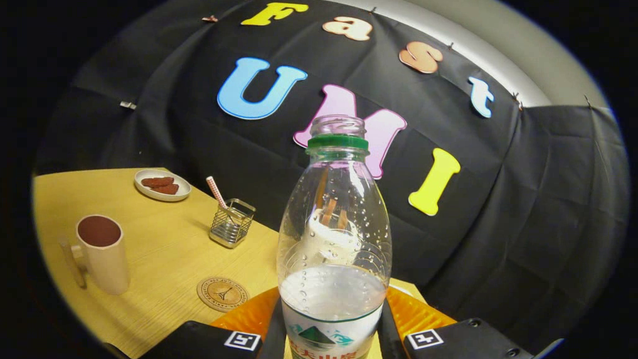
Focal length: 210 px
Camera-to-wooden table at pixel (x=165, y=262) range (inches)? 10.1
Camera-to-small white plate at pixel (x=162, y=186) range (inches)? 21.7
Camera-to-round cork coaster at pixel (x=222, y=294) range (inches)? 9.7
Camera-to-surface at (x=372, y=218) range (inches)? 3.6
Camera-to-surface at (x=443, y=158) range (inches)? 27.6
